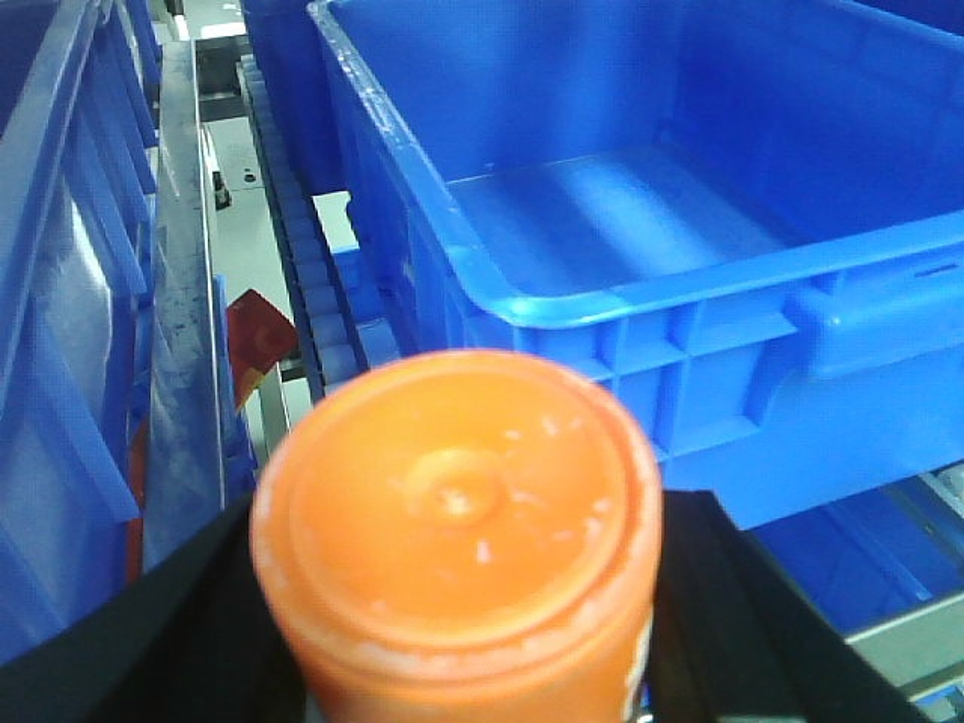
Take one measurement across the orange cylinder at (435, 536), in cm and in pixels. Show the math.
Actual size ≈ 4.7 cm
Opposite edges: (250, 536), (661, 536)
Size in the image = 661 - 250 = 411 px
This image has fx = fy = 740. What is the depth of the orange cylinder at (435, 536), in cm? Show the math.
Depth = focal length · actual size / size in the image = 740 · 4.7 / 411 = 8.5 cm
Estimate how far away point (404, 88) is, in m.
0.58
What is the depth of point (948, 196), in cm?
40.7
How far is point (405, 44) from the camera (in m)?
0.56
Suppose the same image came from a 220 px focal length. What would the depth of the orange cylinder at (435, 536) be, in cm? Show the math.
Depth = focal length · actual size / size in the image = 220 · 4.7 / 411 = 2.5 cm
